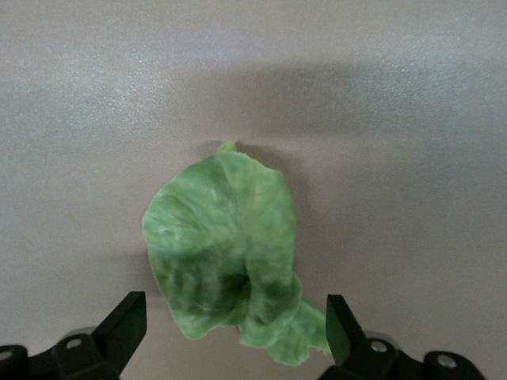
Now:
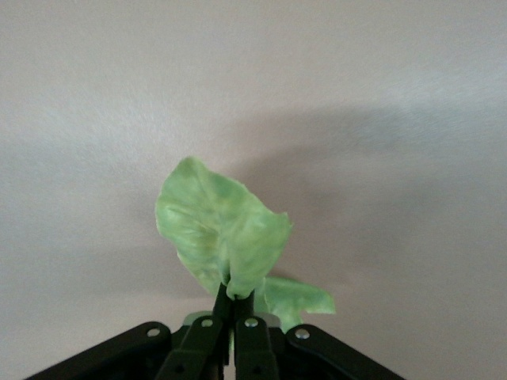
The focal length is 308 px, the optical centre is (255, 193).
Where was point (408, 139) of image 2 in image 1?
[493, 48]
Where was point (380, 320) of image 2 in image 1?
[418, 305]
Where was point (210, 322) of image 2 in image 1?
on the gripper
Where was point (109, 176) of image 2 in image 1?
[33, 91]
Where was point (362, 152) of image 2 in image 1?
[421, 67]
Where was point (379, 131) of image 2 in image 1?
[450, 34]
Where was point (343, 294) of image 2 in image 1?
[373, 271]
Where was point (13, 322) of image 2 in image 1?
out of view
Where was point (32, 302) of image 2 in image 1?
out of view
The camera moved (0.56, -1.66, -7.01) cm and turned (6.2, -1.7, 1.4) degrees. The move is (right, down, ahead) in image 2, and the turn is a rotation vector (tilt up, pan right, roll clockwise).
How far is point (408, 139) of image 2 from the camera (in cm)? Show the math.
Match in image 1: (493, 48)
Lens distortion: small
Corrected for the turn = (493, 48) rotated by (-6.2, 1.7, -1.4) degrees = (494, 78)
Disparity in x = 494 - 408 = 86 px
Pixels from centre = 494 - 255 = 239 px
Depth = (focal length * move right - pixels from centre * move ahead) / disparity = (308 * 0.56 - 239 * (-7.01)) / 86 = (172.48 - (-1675.39)) / 86 = 1847.87 / 86 = 21.5 cm
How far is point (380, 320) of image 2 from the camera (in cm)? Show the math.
Match in image 1: (418, 305)
Lens distortion: small
Corrected for the turn = (418, 305) rotated by (-6.2, 1.7, -1.4) degrees = (441, 342)
Disparity in x = 441 - 380 = 61 px
Pixels from centre = 441 - 255 = 186 px
Depth = (focal length * move right - pixels from centre * move ahead) / disparity = (308 * 0.56 - 186 * (-7.01)) / 61 = (172.48 - (-1303.86)) / 61 = 1476.34 / 61 = 24.2 cm
